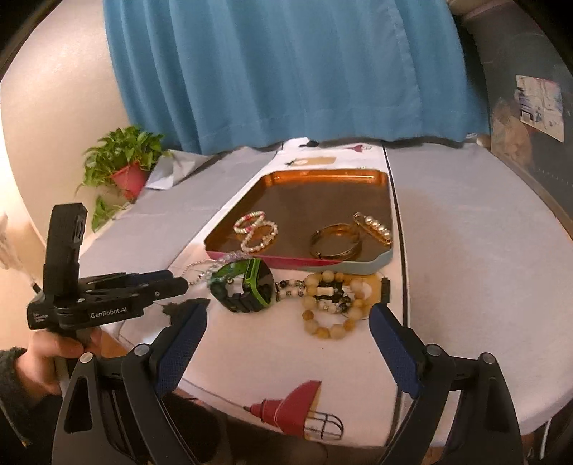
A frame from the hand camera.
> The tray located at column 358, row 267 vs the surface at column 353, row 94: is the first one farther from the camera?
no
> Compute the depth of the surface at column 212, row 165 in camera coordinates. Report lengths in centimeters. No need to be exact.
75 cm or so.
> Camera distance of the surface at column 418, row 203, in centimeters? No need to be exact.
It's roughly 29 cm from the lens.
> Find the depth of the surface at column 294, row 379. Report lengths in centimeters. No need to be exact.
The depth is 15 cm.
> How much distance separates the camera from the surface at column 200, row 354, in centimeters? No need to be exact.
It's roughly 18 cm from the lens.
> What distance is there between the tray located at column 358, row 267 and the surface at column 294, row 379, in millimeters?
Around 122 mm.
